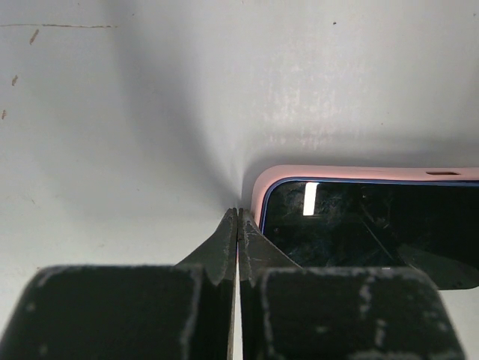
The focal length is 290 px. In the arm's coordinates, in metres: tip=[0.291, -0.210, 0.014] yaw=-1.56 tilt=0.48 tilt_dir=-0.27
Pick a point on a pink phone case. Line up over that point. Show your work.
Pink phone case: at (337, 172)
Going straight down, the gripper lands at: (235, 212)
Error right in the image ≈ 0.046 m
Error up in the image ≈ 0.026 m
Image right, in the arm's axes = (cos(yaw), sin(yaw)) = (cos(-1.56), sin(-1.56)) = (0.011, -1.000)
Image up, in the arm's axes = (-sin(yaw), cos(yaw)) = (1.000, 0.011)
Move = error right × image right + error up × image up = 0.046 × (0.011, -1.000) + 0.026 × (1.000, 0.011) = (0.027, -0.046) m
Target = tip + move = (0.291, -0.210) + (0.027, -0.046) = (0.318, -0.256) m
Length of the move = √(0.027² + (-0.046)²) = 0.053 m
Lined up already (within 0.02 m)? 0.053 ≥ 0.02, so no
